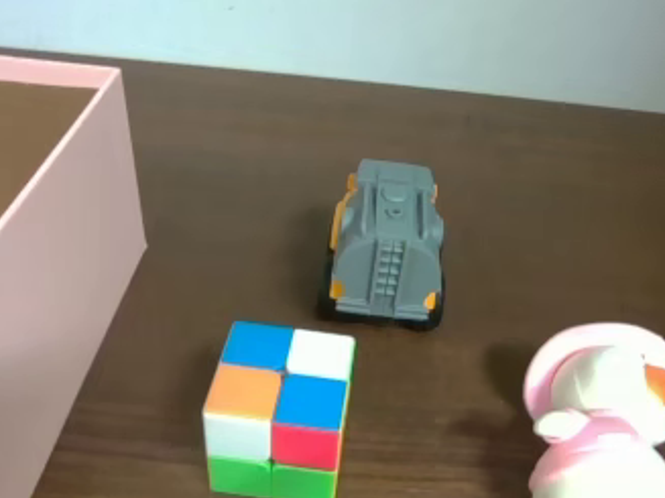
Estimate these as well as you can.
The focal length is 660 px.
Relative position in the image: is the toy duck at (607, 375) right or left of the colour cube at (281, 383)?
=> right
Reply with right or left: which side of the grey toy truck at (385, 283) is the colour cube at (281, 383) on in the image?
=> left
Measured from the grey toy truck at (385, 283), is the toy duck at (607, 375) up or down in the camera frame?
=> down
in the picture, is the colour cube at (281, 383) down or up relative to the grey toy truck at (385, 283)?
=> down
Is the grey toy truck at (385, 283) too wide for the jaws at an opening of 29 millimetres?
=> Yes
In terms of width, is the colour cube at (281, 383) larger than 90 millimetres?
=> No
